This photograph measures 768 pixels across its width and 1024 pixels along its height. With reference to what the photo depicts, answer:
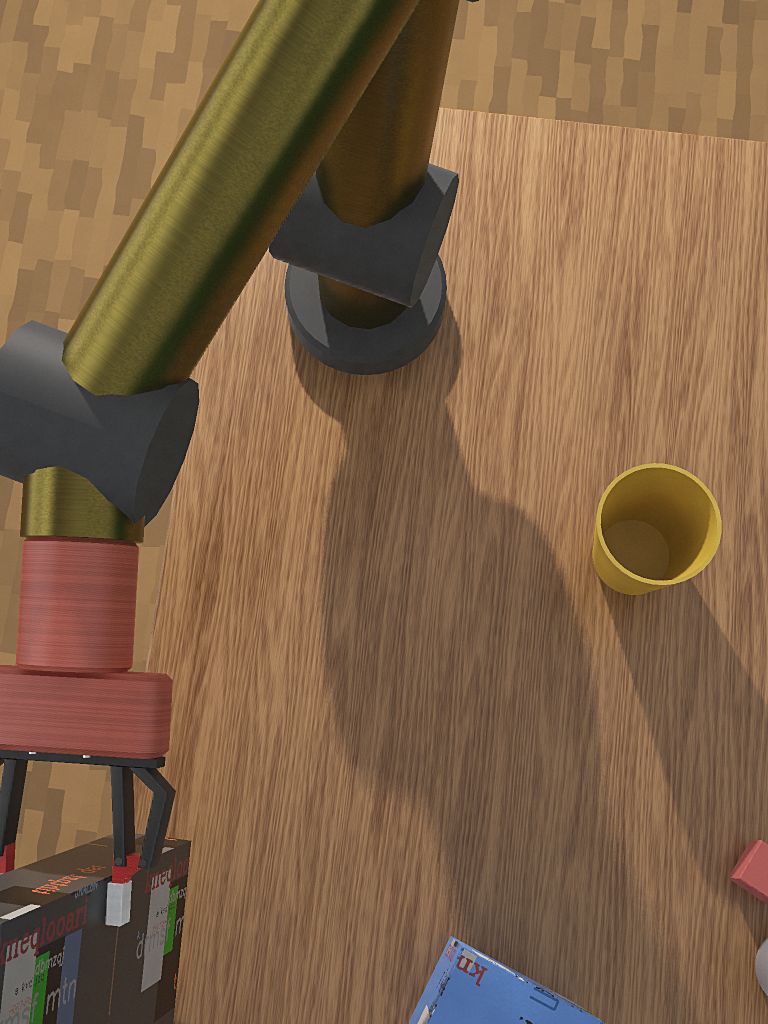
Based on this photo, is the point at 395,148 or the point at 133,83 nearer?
the point at 395,148

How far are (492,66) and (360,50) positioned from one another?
1407mm

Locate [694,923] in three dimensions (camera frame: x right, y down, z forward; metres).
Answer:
(0.223, 0.295, 1.017)

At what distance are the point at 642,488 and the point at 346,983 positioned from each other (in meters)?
0.41

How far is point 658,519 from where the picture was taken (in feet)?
3.51

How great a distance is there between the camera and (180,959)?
3.309 feet

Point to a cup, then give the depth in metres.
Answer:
(654, 529), 1.083 metres

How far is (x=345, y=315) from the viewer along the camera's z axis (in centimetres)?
107.1

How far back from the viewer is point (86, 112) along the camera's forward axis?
2.07 m

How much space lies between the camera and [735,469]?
3.607ft

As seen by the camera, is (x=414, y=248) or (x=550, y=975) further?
(x=550, y=975)

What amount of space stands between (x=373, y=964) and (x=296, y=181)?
553 mm

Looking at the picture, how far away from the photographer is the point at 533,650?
106.4 centimetres

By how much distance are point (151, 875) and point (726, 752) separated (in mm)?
430

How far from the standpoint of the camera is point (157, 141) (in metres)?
2.06

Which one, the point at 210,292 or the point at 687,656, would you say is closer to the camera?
the point at 210,292

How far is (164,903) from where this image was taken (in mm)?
927

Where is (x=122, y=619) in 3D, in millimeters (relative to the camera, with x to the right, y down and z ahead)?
(-154, 63, 836)
